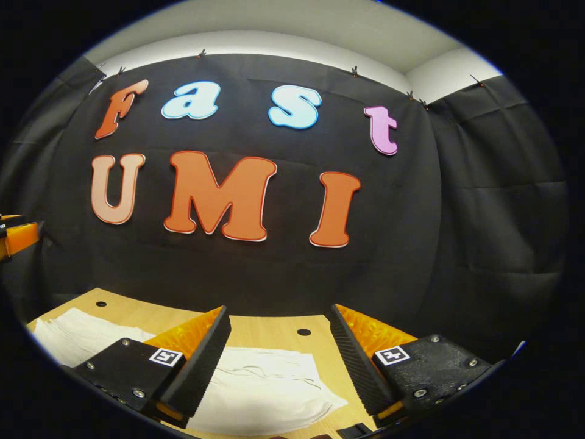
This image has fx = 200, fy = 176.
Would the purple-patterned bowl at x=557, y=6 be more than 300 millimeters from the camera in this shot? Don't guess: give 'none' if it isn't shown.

none

I'd like the distance from the camera to the wooden table at x=276, y=329. Report lengths in millimetres. Don't guess: give 'none' if it isn't shown.

626 millimeters

Give the depth of point x=315, y=91 relative to the camera. Report lengths in millimetres.

656 millimeters

Tell me the distance from the viewpoint to point x=263, y=131. Report lengths in millimetres.

626 millimeters

